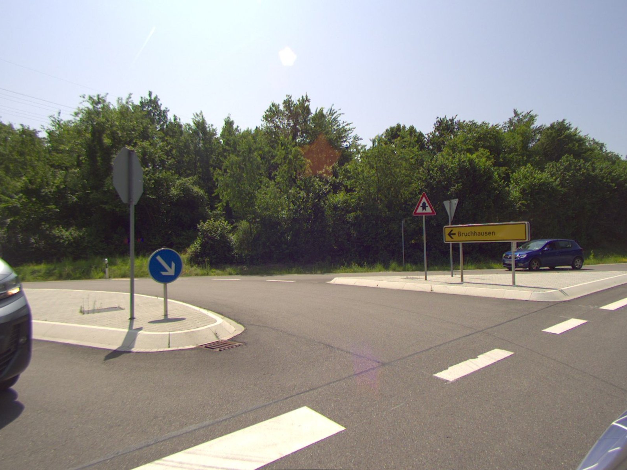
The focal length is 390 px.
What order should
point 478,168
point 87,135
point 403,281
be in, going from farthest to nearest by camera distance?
1. point 87,135
2. point 478,168
3. point 403,281

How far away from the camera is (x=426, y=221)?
89.0 feet

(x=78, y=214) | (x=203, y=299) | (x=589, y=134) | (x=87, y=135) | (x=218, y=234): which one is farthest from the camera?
(x=589, y=134)

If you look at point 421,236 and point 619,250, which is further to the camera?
point 619,250

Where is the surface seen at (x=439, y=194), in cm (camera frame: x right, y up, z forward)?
(834, 255, 2571)

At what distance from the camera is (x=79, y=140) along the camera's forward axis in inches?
1146

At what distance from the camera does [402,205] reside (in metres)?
25.9

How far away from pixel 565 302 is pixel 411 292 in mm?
3454

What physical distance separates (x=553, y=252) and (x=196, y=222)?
23.9 meters

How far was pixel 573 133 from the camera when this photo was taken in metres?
40.1

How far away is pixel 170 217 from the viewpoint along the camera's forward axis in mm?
30099

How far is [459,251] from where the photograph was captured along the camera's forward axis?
25633 millimetres

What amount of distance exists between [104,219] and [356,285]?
2432cm

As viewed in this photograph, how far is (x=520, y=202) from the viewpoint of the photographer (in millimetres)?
26974

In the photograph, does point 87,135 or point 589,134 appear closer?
point 87,135

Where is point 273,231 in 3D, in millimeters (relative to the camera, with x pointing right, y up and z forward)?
(-2520, 209, 24575)

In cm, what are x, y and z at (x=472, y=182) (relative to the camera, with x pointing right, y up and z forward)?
(1083, 346, 2647)

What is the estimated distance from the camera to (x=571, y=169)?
30.1 m

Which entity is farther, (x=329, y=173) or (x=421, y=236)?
(x=329, y=173)

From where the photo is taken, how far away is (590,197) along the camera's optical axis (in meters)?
29.5

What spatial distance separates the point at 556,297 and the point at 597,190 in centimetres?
2868

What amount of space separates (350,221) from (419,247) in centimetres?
504

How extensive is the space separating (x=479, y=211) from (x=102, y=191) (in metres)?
26.9
